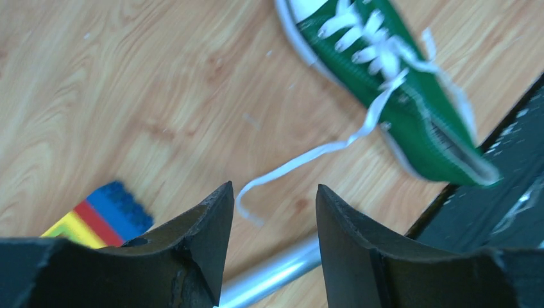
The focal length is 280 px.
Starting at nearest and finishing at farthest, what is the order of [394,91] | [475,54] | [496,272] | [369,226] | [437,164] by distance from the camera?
[496,272] → [369,226] → [394,91] → [437,164] → [475,54]

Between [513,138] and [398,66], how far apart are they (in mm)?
177

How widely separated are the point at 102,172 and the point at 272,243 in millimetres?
201

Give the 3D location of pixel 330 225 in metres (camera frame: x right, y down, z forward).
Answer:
(0.021, 0.027, 0.108)

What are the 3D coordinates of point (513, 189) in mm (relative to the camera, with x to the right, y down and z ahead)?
(258, 36, 299)

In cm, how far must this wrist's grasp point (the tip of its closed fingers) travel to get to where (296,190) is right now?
15.5

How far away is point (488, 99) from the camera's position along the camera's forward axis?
285 millimetres

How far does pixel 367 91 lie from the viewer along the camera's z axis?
24.5cm

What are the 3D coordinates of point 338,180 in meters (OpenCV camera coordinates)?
(0.066, 0.026, 0.300)

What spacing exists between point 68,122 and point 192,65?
0.480 ft

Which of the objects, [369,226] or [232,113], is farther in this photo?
[232,113]

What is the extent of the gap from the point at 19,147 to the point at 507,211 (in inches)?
21.01

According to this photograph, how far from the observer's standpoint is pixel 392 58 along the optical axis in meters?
0.221

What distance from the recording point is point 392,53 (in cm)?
22.1

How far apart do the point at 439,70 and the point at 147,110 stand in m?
0.304

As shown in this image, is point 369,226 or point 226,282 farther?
point 226,282

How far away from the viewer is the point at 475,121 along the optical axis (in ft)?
0.948

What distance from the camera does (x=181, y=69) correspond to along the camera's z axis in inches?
11.06

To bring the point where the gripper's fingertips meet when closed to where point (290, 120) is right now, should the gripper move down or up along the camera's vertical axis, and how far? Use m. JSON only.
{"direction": "up", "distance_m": 0.055}

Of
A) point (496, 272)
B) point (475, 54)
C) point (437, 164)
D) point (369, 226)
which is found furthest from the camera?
point (475, 54)

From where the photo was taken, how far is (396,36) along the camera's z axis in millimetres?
232

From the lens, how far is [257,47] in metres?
0.277

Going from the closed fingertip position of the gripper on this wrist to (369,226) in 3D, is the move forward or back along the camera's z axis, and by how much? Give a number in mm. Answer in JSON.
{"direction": "back", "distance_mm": 58}

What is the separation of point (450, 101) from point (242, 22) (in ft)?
0.681

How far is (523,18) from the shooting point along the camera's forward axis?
272 mm

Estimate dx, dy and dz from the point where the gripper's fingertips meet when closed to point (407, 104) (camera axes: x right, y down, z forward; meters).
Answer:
(0.111, -0.062, 0.084)

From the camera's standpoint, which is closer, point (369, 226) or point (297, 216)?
point (369, 226)
